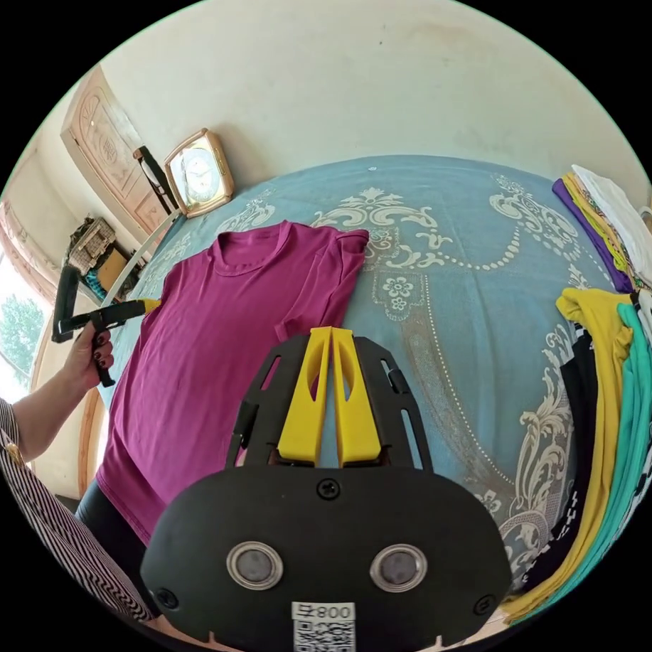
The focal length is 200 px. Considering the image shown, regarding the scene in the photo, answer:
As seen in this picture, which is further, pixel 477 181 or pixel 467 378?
pixel 477 181

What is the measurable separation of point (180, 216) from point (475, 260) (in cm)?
129.1

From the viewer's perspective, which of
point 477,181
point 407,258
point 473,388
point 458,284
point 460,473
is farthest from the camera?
point 477,181

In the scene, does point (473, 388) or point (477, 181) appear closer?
point (473, 388)

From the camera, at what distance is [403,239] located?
308 mm

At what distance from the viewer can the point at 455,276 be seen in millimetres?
241

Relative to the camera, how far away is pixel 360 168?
1.683 ft

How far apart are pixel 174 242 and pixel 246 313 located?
821mm

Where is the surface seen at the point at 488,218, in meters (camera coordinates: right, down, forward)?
(0.311, -0.212, 0.276)

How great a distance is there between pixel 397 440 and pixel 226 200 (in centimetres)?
102.5

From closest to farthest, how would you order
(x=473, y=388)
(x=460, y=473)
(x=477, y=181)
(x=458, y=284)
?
(x=460, y=473), (x=473, y=388), (x=458, y=284), (x=477, y=181)

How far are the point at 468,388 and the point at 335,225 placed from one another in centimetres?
36.5

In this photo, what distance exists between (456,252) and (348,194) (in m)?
0.31

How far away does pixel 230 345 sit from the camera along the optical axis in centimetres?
29.8

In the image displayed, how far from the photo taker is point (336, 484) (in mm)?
44

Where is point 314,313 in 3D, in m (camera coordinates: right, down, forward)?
(-0.016, -0.017, 0.270)

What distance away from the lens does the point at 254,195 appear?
0.66 meters

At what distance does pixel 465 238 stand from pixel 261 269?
37.1cm

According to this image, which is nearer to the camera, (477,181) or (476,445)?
(476,445)

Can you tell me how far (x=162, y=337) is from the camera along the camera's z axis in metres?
0.39

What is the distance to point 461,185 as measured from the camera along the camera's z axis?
0.35 m

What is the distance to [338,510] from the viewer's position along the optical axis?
0.04 meters

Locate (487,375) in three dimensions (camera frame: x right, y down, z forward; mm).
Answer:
(171, 51, 166)
